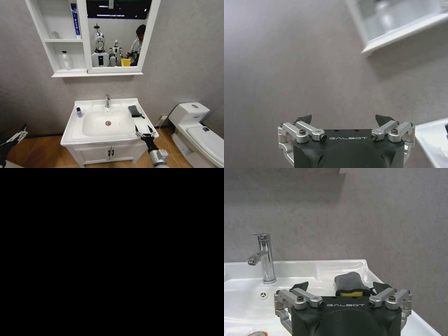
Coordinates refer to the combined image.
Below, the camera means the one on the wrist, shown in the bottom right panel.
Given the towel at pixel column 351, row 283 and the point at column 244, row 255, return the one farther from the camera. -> The point at column 244, row 255 is the more distant one.
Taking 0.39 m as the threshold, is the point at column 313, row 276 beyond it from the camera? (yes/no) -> yes
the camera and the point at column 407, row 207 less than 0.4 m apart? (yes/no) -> no
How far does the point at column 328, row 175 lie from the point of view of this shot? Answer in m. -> 0.548 m or so.
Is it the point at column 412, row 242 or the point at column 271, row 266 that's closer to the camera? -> Pretty sure it's the point at column 271, row 266.
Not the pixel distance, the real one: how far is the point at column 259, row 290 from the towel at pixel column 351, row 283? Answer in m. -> Around 0.333 m, point to point.
